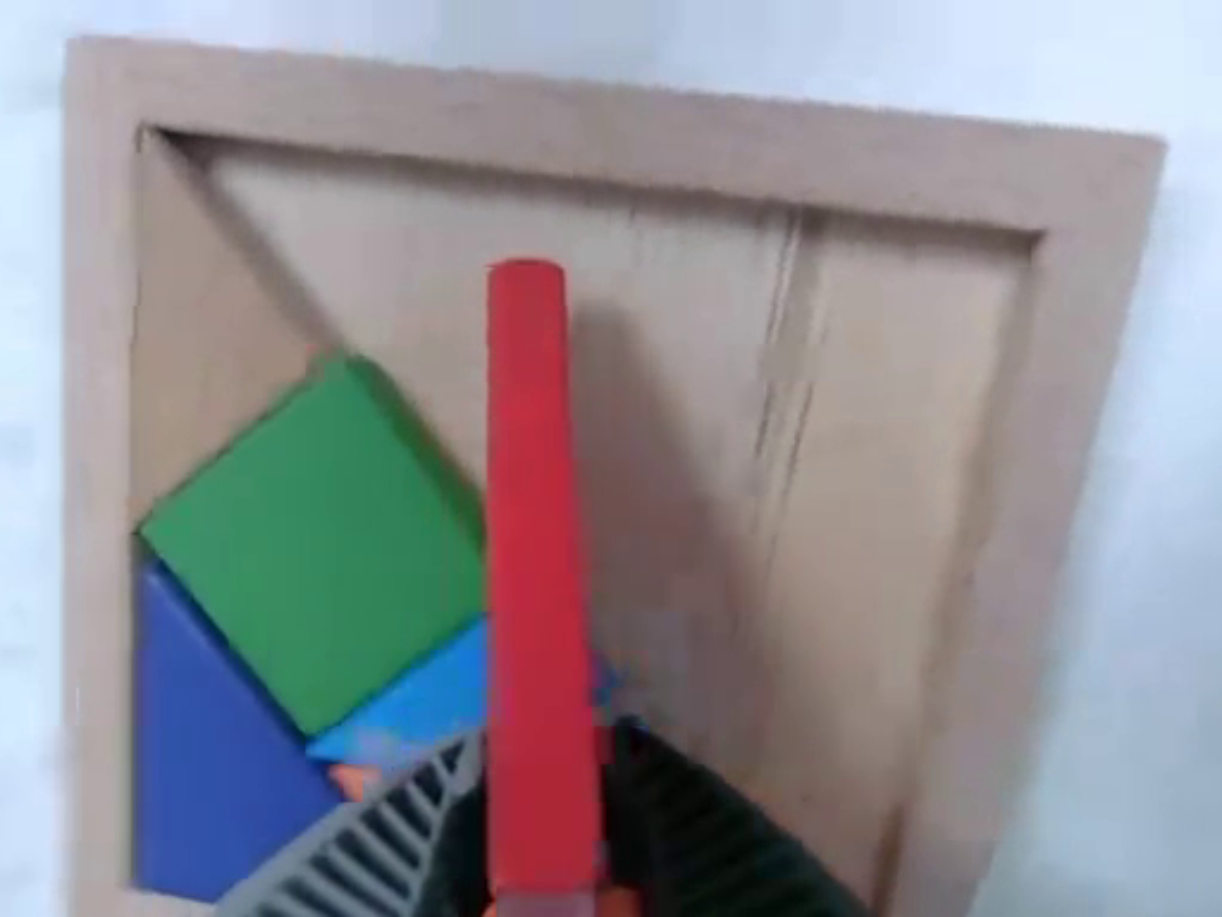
How wide does the hand have to open to take the green square at pixel 325,538? Roughly is fine. Tell me briefly. Something like 4 centimeters.
